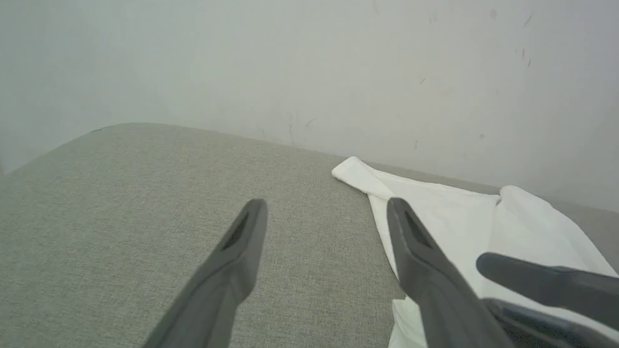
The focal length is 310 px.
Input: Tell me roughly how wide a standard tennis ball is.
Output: A standard tennis ball is about 6.7 centimetres in diameter.
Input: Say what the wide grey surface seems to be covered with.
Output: Woven fabric
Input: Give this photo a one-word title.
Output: Laundry
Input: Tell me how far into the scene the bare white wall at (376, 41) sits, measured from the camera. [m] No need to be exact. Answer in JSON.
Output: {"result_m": 0.53}
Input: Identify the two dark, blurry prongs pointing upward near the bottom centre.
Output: Gripper fingers
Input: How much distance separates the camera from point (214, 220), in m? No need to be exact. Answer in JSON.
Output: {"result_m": 0.30}
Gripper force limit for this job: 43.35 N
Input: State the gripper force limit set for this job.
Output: 43.35 N
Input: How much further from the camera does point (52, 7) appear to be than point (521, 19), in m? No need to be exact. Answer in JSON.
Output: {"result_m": 0.10}
